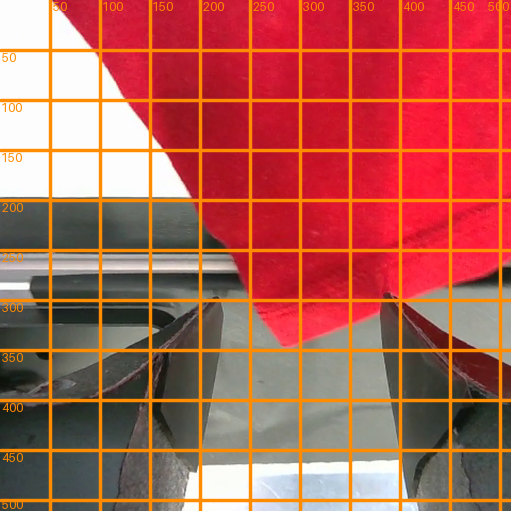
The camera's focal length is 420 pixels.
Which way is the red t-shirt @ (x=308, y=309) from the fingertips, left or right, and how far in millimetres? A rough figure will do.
right 4 millimeters

